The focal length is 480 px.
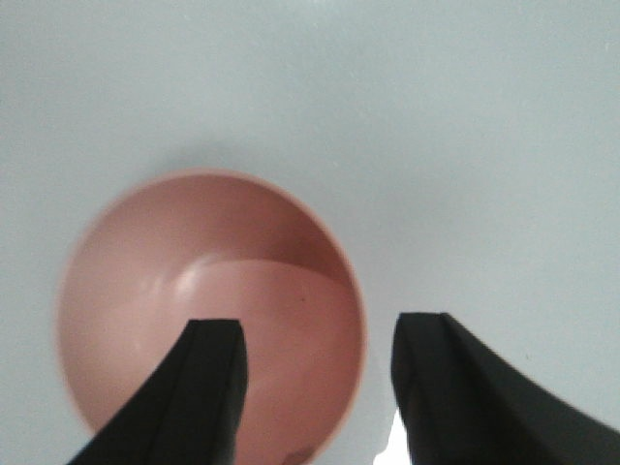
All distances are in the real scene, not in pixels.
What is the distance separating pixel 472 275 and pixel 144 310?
0.564 ft

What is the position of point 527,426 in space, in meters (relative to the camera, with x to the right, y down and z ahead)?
(0.032, 0.030, 0.070)

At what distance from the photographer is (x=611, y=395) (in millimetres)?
241

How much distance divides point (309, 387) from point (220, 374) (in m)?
0.153

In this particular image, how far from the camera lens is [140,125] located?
0.914 ft

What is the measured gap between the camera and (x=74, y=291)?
215 mm

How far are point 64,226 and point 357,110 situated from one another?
18.1 cm

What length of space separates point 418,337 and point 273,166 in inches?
7.09

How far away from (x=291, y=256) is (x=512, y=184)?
0.406 ft

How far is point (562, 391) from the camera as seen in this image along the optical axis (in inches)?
9.57

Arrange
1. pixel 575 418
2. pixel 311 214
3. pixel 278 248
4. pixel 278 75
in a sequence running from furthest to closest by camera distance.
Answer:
pixel 278 75 > pixel 278 248 > pixel 311 214 > pixel 575 418

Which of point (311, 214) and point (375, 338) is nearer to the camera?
point (311, 214)

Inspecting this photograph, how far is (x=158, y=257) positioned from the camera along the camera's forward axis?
24.9cm

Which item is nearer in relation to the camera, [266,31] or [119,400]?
[119,400]

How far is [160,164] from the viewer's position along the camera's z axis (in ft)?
0.905

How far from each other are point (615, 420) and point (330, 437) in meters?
0.149

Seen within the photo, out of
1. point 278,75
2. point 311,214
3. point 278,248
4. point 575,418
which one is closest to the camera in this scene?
point 575,418

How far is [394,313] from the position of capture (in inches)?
10.05

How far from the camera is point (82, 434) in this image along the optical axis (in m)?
0.268

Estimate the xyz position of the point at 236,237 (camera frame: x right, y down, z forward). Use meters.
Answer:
(-0.036, 0.009, 0.245)

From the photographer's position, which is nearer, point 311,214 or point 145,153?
point 311,214

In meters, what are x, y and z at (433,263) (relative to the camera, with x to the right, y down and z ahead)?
(0.067, 0.022, 0.255)

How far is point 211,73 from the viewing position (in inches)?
10.87
